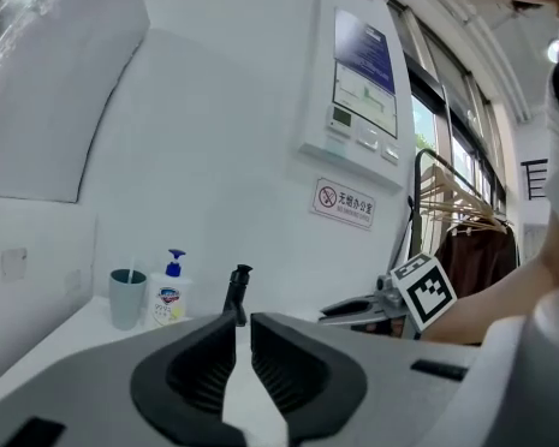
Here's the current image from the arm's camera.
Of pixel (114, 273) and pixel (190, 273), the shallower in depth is pixel (114, 273).
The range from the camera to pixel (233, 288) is 37.9 cm.
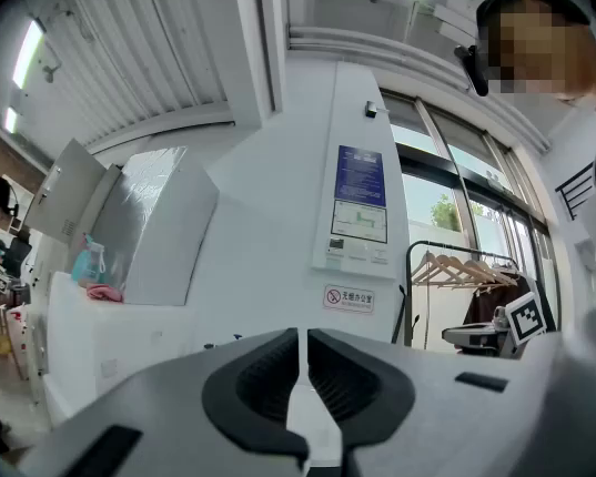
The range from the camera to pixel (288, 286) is 78.2 cm.
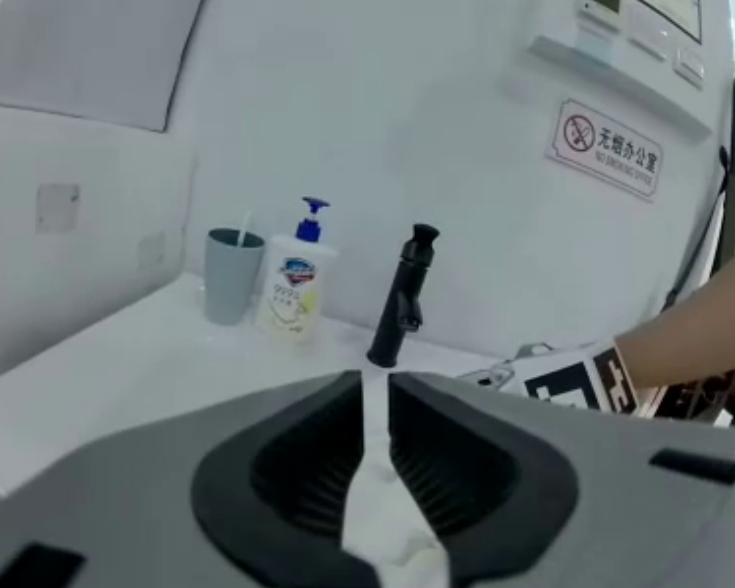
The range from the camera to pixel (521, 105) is 38.9 cm.
